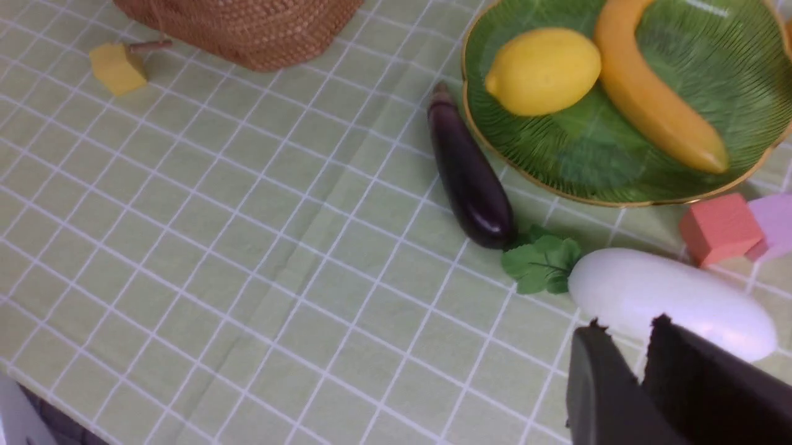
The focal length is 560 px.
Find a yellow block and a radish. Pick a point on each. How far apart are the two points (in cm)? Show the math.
Yellow block: pixel (117, 68), depth ≈ 53.3 cm
Radish: pixel (668, 303), depth ≈ 35.2 cm
Gap across the image ≈ 48.0 cm
Depth gap = 53.3 − 35.2 = 18.1 cm
Straight-line distance = √(gap across the image² + depth gap²) = √(48.0² + 18.1²) = 51.3 cm
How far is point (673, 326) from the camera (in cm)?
10.6
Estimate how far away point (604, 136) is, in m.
0.457
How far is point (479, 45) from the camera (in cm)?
47.4
